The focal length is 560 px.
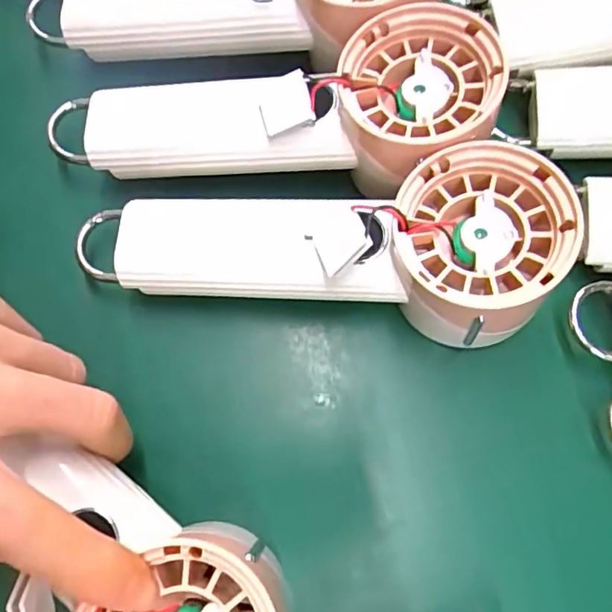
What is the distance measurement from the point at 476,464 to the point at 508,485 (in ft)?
0.050

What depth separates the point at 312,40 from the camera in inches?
10.00

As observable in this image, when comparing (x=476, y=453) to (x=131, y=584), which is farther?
(x=476, y=453)

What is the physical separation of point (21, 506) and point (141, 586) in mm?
42

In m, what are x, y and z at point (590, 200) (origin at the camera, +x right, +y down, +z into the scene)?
(0.124, -0.046, 0.243)

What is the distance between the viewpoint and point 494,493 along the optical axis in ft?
0.767

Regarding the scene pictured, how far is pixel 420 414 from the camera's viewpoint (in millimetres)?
237

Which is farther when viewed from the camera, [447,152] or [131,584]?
[447,152]

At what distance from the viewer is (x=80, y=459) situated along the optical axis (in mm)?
195

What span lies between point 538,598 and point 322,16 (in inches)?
9.97

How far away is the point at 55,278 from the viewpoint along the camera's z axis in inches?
9.78

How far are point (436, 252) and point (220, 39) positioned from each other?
0.147m

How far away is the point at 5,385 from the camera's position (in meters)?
0.171

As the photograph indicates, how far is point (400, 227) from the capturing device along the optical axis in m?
0.199

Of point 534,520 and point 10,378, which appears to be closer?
point 10,378

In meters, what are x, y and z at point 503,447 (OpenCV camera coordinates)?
(0.083, 0.060, 0.235)

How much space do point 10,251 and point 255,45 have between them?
148 millimetres

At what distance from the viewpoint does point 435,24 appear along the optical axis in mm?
223

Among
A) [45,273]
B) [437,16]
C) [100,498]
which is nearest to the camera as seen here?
[100,498]

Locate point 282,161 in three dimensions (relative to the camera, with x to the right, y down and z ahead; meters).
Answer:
(-0.010, -0.062, 0.241)

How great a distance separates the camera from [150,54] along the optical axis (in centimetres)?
27.0

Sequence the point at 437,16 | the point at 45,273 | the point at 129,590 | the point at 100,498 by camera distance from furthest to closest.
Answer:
1. the point at 45,273
2. the point at 437,16
3. the point at 100,498
4. the point at 129,590

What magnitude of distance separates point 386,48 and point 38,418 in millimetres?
191
